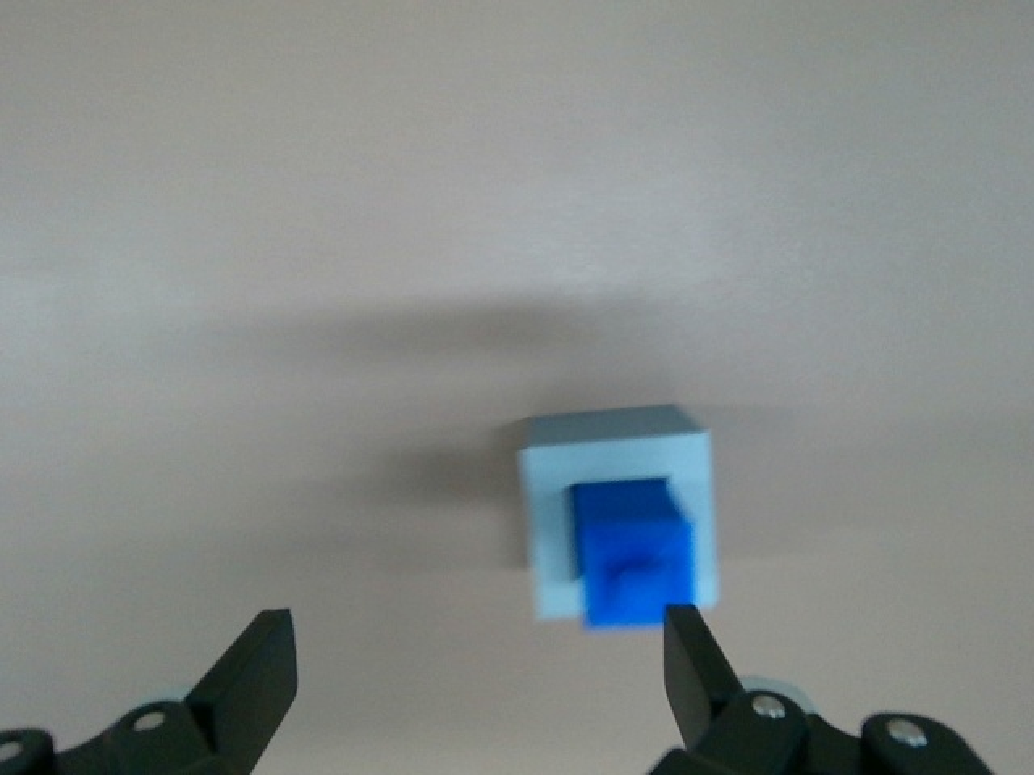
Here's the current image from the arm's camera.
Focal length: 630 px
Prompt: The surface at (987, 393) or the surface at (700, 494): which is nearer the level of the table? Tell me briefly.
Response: It's the surface at (987, 393).

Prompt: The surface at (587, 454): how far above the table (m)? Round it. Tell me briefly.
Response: Its height is 0.08 m.

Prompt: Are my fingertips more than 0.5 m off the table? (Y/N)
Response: N

